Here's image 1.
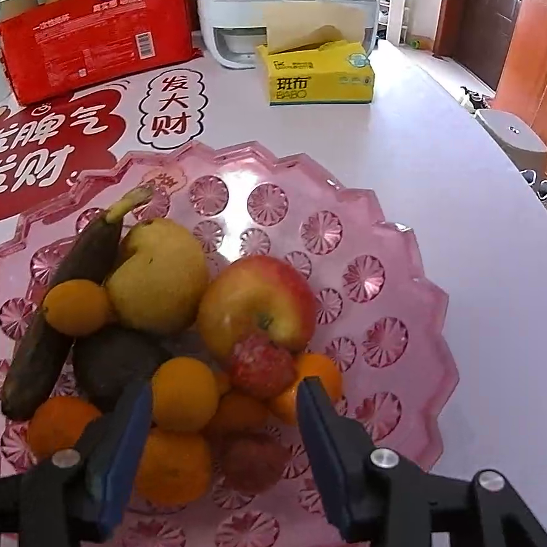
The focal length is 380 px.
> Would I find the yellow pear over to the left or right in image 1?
left
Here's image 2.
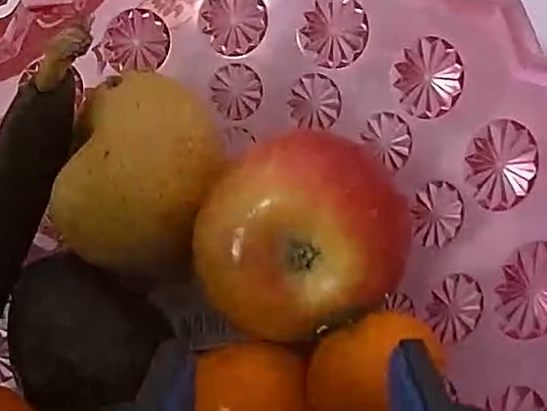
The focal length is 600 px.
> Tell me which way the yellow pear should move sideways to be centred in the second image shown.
right
